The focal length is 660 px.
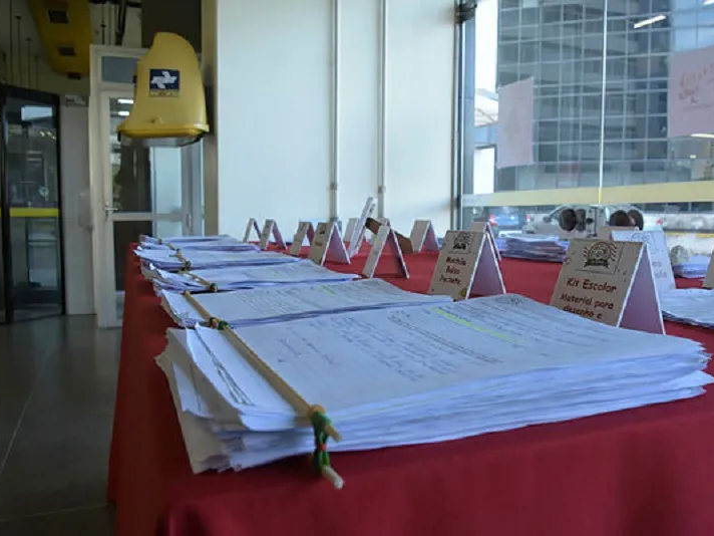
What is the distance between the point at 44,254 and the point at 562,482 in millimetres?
7106

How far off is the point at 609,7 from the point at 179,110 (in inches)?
92.3

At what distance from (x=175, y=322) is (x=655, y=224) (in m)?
2.63

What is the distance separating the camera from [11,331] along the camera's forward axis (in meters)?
5.61

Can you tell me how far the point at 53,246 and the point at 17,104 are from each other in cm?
139

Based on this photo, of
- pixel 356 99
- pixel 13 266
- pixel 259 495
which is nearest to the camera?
pixel 259 495

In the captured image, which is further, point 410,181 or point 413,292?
point 410,181

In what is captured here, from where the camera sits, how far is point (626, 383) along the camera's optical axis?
51 cm

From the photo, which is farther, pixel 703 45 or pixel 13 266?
pixel 13 266

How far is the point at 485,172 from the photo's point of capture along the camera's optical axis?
4394mm

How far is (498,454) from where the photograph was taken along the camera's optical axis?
0.43m

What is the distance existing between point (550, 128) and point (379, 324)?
3455 millimetres

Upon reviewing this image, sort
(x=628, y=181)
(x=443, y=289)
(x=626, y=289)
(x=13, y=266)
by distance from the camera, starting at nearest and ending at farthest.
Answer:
(x=626, y=289), (x=443, y=289), (x=628, y=181), (x=13, y=266)

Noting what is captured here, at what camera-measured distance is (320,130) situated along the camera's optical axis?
13.2ft

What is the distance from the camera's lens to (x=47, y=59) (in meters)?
10.8

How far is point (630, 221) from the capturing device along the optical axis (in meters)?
1.95

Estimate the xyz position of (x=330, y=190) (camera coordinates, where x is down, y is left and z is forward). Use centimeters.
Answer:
(-48, 16, 407)

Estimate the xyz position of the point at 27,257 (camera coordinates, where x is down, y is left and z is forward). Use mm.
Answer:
(-105, 3278, 6652)

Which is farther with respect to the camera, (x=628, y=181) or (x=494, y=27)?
(x=494, y=27)

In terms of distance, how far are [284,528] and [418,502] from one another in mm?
86

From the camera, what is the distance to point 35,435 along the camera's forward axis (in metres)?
2.92

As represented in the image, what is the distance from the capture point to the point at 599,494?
1.52 feet

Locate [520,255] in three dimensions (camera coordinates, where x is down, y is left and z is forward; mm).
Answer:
(-42, -544, 2185)
